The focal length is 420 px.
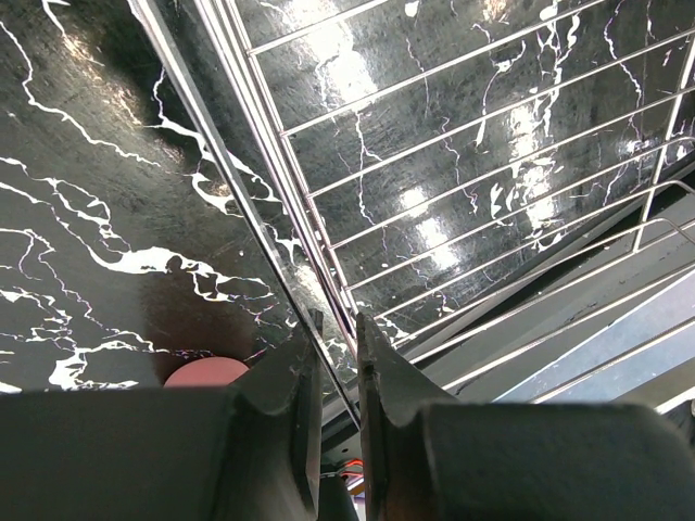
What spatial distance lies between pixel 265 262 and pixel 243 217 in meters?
0.032

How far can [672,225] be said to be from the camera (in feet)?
1.047

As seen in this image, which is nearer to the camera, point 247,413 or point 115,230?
point 247,413

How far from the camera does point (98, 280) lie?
191 millimetres

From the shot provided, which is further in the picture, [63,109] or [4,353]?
[4,353]

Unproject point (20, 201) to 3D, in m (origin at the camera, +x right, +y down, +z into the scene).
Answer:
(-0.125, -0.024, 0.160)

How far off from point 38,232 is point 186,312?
0.075 meters

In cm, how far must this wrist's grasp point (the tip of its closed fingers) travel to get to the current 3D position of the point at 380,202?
9.1

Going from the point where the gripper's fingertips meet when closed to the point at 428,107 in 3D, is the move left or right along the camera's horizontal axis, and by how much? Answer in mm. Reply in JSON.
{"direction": "right", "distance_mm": 39}

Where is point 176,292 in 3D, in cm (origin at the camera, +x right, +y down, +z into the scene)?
(-8.6, 1.4, 21.1)

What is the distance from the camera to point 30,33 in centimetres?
13.2

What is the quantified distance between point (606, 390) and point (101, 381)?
0.522 m

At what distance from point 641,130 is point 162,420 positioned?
1.033 feet

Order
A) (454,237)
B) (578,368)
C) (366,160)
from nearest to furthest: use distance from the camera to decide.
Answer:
1. (366,160)
2. (454,237)
3. (578,368)

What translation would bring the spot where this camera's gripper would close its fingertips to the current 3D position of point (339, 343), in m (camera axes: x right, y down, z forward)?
(-0.005, 0.033, 0.132)

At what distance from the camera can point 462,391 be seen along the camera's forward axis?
0.376m

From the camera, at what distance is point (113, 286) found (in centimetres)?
19.6

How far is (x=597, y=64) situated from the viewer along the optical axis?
0.217m

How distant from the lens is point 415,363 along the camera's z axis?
0.330m

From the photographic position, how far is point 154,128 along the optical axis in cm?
16.1

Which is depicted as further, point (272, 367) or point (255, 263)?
point (255, 263)

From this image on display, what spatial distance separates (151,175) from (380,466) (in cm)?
15.2

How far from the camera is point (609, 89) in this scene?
23.0 cm

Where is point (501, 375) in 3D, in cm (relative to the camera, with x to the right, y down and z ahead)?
(13.9, 10.1, 38.7)

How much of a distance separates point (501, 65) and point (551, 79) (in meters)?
0.034

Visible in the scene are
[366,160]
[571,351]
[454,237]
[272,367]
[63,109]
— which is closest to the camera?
[272,367]

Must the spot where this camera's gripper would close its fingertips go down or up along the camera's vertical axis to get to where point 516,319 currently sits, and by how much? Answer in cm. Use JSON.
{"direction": "down", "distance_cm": 2.5}
